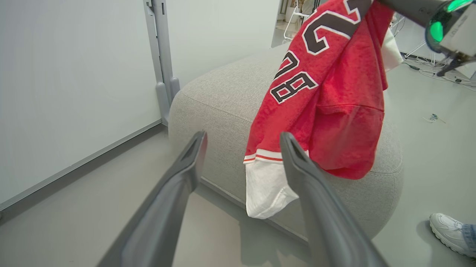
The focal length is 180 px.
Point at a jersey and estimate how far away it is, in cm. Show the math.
Location: (327, 93)
Endpoints: (265, 95), (381, 128)
Apparent span = √((381 - 265)² + (128 - 95)²) = 121 px
Real span ≈ 14.4 cm
Distance = focal length × real span / apparent span = 180 × 14.4 / 121 = 21.4 cm
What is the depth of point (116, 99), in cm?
57.4
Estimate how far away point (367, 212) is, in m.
0.308
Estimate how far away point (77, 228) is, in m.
0.457
